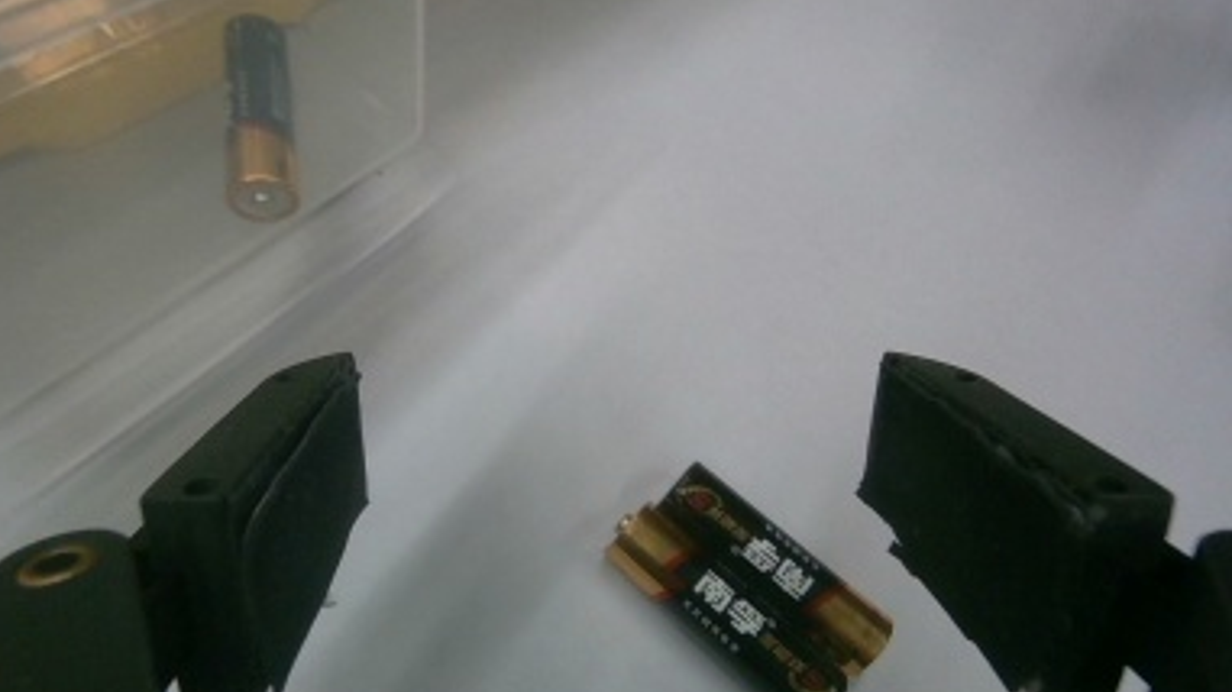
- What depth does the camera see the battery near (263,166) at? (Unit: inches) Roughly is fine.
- 5 inches
